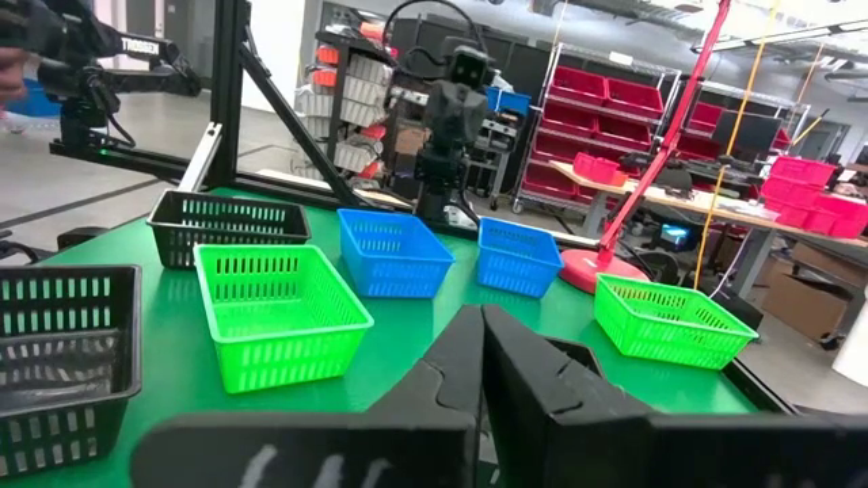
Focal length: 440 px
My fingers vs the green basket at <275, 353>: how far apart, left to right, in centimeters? left by 12.1
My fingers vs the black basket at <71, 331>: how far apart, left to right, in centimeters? left by 28.1
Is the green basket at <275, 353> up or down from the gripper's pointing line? down
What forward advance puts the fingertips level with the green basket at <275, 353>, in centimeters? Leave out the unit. 16.1
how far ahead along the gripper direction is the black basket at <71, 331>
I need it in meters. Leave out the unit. 0.183
